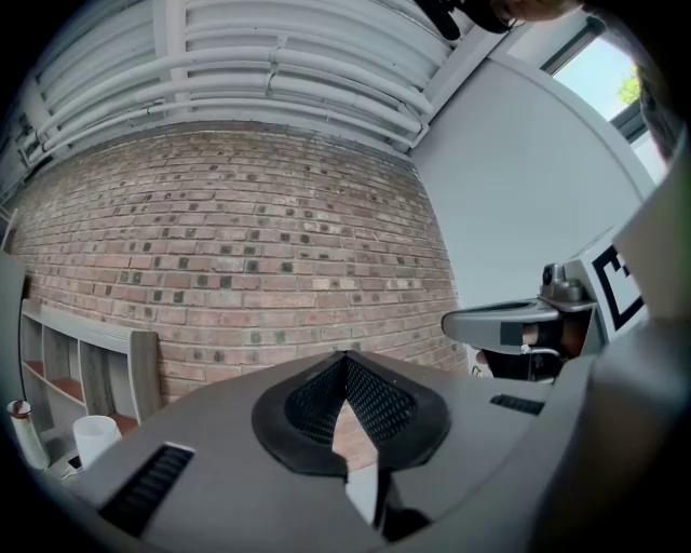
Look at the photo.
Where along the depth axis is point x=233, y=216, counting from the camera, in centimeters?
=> 52.2 cm
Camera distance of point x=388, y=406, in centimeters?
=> 6.0 cm
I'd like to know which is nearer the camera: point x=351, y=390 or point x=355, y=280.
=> point x=351, y=390
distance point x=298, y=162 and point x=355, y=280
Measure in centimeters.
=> 66.0 cm
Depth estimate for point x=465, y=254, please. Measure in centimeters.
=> 82.4 cm
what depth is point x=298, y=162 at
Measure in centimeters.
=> 71.5 cm
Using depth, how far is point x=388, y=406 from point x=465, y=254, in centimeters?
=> 104.4 cm
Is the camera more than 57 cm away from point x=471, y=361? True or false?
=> true
